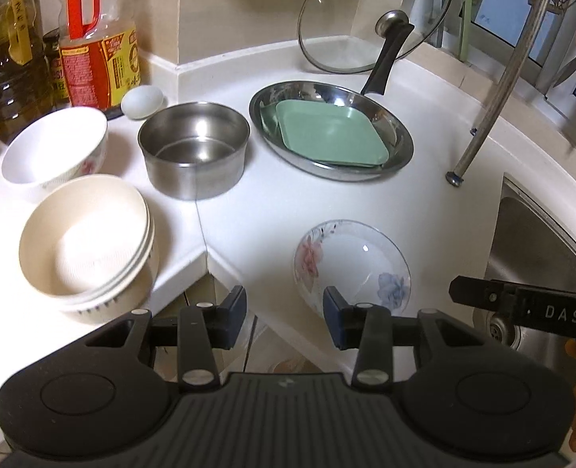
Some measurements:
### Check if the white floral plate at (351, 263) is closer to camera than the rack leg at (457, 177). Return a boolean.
True

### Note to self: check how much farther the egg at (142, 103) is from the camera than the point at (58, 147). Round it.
About 8 cm.

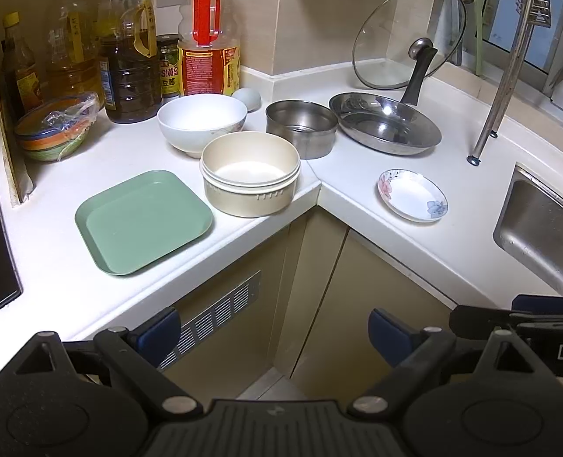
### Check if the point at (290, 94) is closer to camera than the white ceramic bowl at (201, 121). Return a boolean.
False

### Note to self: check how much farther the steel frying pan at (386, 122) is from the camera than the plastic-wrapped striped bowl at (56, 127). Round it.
About 19 cm.

